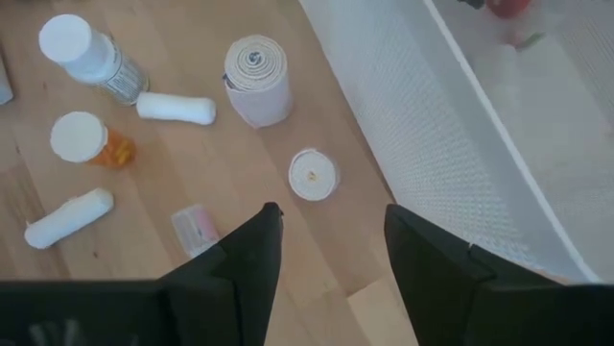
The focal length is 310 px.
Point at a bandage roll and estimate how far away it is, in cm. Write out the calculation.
Location: (256, 79)
Edges: (224, 85), (288, 76)
Size in pixels = √((288 - 224)² + (85 - 76)²) = 65 px
Physical size ≈ 5.3 cm
Distance = focal length × physical size / size in pixels = 310 × 5.3 / 65 = 25.3 cm
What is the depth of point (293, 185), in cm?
28.2
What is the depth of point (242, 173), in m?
0.34
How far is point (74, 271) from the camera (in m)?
0.31
